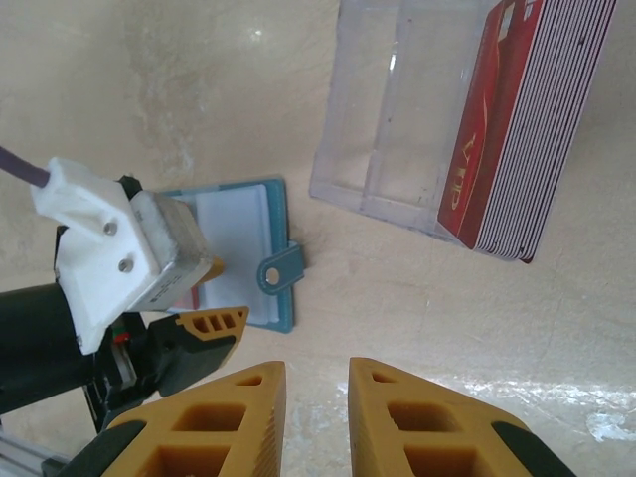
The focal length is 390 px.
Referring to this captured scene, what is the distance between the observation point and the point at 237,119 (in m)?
0.275

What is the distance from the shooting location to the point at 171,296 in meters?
0.185

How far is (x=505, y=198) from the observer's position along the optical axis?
0.118 m

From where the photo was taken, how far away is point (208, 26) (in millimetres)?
280

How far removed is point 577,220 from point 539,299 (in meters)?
0.041

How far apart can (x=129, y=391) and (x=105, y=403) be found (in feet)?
0.038

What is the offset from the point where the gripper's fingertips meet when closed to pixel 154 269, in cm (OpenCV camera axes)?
(-6.6, -2.0, 6.3)

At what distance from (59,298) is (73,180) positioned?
72 millimetres

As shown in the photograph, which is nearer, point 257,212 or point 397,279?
point 397,279

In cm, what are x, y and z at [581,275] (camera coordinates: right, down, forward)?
(12.0, 1.8, 17.5)

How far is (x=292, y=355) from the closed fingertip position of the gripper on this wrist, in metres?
0.186

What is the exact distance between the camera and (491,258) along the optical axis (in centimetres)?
19.5

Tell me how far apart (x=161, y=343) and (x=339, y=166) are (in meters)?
0.139

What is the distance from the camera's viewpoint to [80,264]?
0.174m

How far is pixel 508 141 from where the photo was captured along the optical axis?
11.4 cm

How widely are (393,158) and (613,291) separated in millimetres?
120

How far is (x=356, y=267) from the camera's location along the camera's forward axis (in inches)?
9.33

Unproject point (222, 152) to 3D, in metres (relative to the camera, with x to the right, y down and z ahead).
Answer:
(-0.069, -0.061, 0.287)

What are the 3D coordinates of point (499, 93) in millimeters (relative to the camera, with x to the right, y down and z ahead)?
(60, -46, 126)

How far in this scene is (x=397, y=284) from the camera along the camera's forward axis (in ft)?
0.734

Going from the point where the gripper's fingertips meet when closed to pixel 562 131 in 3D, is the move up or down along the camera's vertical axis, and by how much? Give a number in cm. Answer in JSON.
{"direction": "up", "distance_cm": 6.3}

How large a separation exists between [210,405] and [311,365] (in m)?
0.201

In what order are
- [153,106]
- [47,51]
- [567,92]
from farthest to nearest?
[47,51] → [153,106] → [567,92]

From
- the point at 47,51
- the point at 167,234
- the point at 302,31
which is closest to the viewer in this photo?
the point at 167,234

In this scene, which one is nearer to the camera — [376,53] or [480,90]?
[480,90]

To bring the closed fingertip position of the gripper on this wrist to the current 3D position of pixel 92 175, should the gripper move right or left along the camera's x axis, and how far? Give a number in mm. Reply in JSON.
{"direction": "left", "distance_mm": 94}
